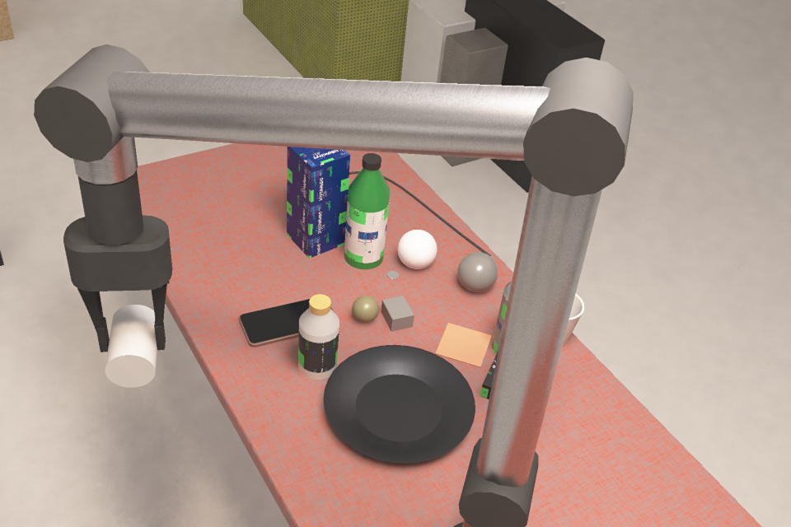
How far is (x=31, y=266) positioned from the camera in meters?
2.557

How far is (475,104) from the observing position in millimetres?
684

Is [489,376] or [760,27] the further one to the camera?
[760,27]

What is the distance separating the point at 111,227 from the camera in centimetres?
86.8

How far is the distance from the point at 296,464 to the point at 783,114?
3.060m

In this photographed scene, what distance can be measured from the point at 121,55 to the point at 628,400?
88.9cm

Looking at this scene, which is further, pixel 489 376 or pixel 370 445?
pixel 489 376

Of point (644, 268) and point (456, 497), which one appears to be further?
point (644, 268)

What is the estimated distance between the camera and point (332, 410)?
1.254 metres

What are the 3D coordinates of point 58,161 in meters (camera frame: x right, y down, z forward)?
(-1.106, -0.334, 2.941)

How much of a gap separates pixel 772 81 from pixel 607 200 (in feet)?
4.237

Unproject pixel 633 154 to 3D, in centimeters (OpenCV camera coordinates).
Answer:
(87.0, -40.0, 327.5)

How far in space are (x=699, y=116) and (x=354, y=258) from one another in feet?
8.069

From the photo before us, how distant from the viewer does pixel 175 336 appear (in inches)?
94.51

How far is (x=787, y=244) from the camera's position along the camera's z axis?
2.941 m

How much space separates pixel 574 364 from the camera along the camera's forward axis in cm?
138.4

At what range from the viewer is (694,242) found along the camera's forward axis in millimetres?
2908
